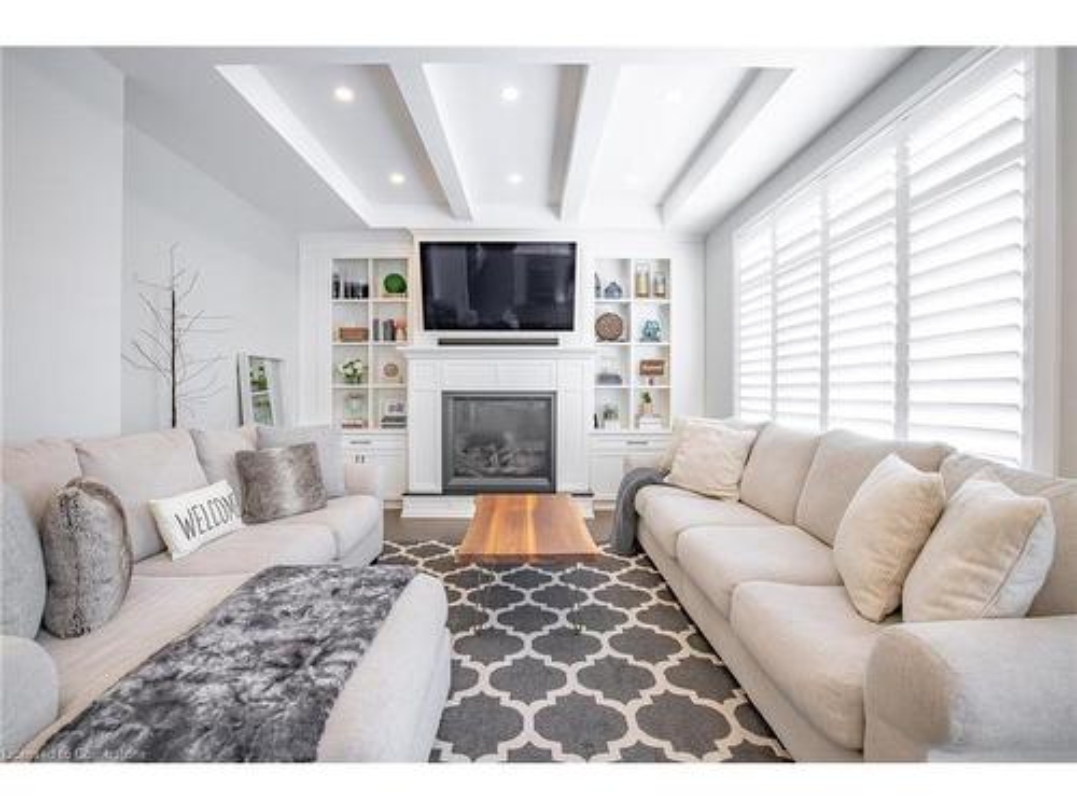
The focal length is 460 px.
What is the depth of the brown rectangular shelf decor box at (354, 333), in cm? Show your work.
Edge pixels: (336, 334), (369, 334)
Real size ≈ 31.0 cm
Size in pixels = 369 − 336 = 33 px
Depth = focal length × real size / size in pixels = 460 × 31.0 / 33 = 432.1 cm
